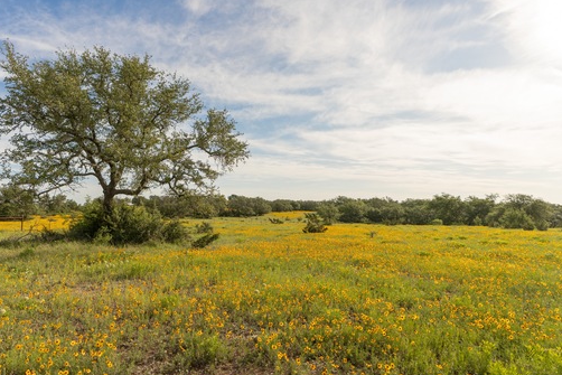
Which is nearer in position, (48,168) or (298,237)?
(48,168)

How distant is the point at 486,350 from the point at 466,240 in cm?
2199

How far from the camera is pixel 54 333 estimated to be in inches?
247

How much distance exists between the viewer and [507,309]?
27.9ft

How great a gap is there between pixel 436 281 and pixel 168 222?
15.7 meters

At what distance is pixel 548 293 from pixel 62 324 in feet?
43.0

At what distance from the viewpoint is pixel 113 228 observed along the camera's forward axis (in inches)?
724

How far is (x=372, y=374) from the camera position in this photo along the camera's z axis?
18.1 ft

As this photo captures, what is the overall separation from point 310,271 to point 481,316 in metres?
5.81

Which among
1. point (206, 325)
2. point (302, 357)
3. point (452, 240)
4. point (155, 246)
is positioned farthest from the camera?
point (452, 240)

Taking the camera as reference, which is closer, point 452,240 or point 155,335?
point 155,335

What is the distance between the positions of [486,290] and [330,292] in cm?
492

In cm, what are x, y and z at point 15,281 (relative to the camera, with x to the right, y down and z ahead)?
(-850, 301, 953)

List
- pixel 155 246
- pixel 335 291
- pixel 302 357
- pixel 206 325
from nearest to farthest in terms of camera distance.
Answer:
pixel 302 357 → pixel 206 325 → pixel 335 291 → pixel 155 246

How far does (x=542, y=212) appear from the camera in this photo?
64954 mm

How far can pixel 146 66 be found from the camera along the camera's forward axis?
1850 centimetres

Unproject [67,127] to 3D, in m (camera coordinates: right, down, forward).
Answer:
(-12.03, -3.39, 16.88)

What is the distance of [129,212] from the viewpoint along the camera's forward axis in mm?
18939

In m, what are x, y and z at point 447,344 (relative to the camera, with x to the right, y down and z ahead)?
(3.12, 2.98, 6.46)

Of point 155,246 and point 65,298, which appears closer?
point 65,298

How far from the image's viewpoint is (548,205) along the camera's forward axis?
223ft

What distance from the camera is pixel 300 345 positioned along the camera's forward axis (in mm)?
6340

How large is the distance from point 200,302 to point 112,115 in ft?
47.6
